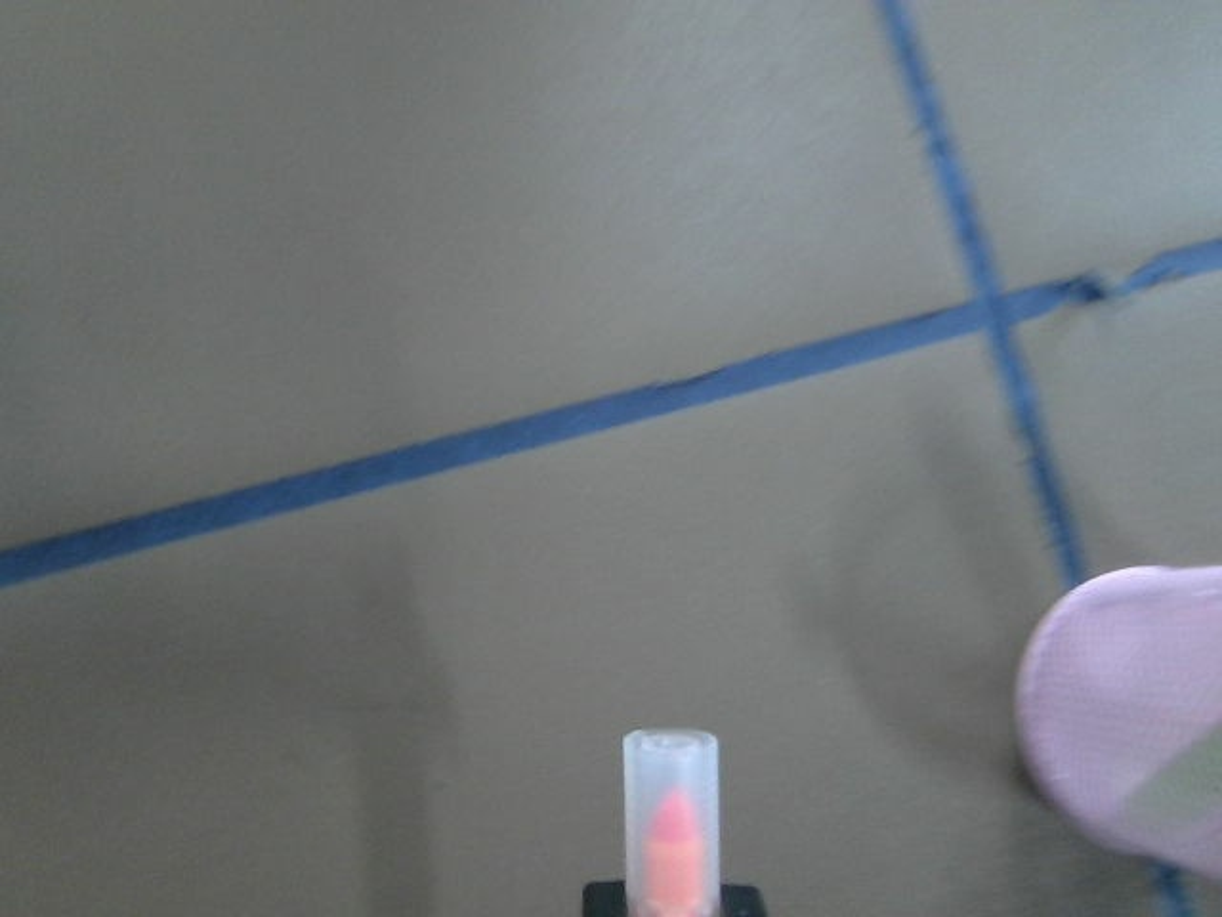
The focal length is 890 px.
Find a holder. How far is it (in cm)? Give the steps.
Location: (1131, 715)
Endpoints: (1118, 572), (1118, 849)
Size in pixels = 849 - 572 = 277 px
True size: about 7.2 cm
Depth = focal length * true size / size in pixels = 890 * 7.2 / 277 = 23.1 cm
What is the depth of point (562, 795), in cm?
22.7
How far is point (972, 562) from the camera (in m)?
0.240
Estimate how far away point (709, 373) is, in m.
0.243
